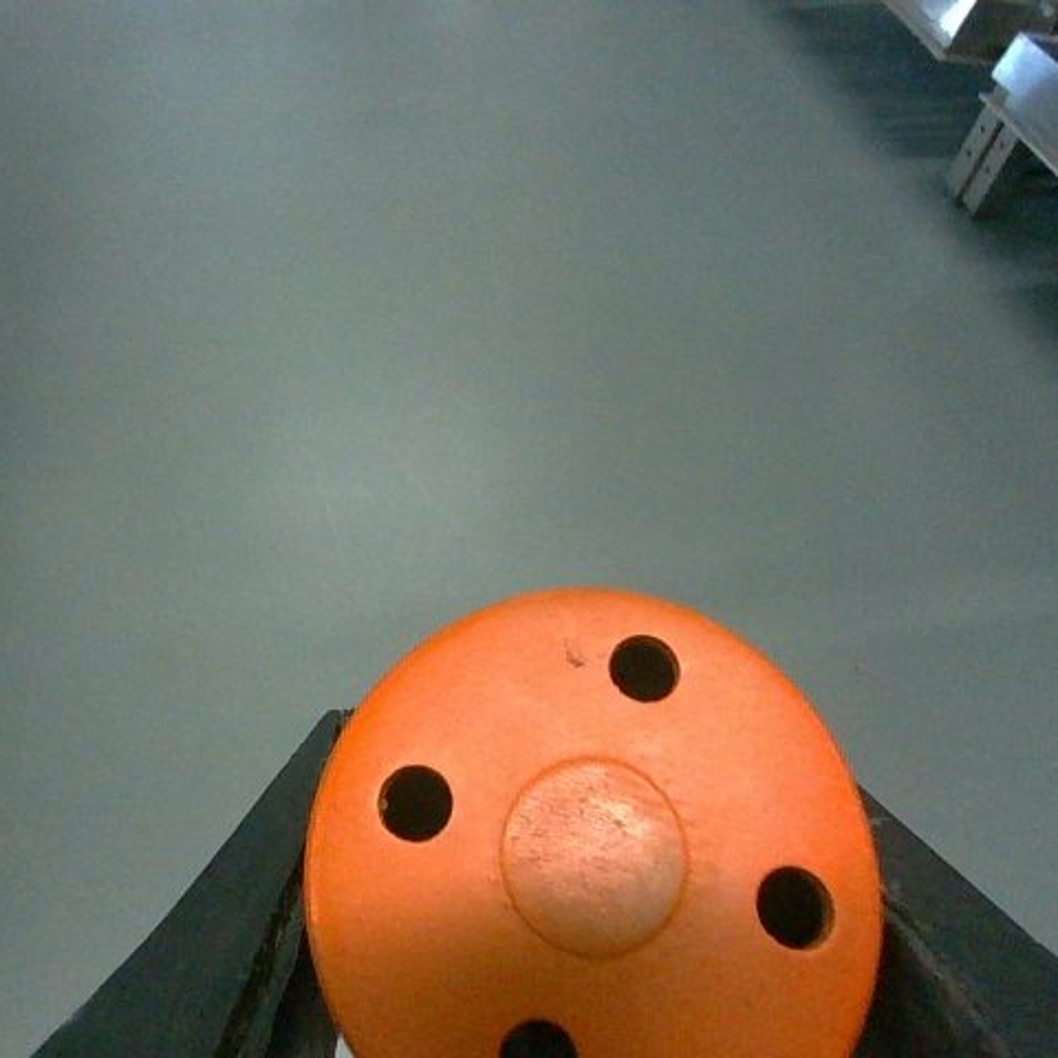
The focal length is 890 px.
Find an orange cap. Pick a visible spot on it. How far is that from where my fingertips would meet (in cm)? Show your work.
Where the fingertips would meet: pixel (541, 747), depth: about 10.1 cm
Orange cap: pixel (589, 836), depth: about 6.8 cm
Forward = object depth - fingertip depth = 6.8 - 10.1 = -3.3 cm
Right of the fingertips: about 0.1 cm
Down from the fingertips: about 0.0 cm
Total distance = sqrt(forward^2 + right^2 + down^2) = sqrt((-3.3)^2 + 0.1^2 + 0.0^2) = 3.3 cm
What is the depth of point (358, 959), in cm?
6.7
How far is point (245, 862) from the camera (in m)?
0.070
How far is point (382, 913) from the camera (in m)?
0.068
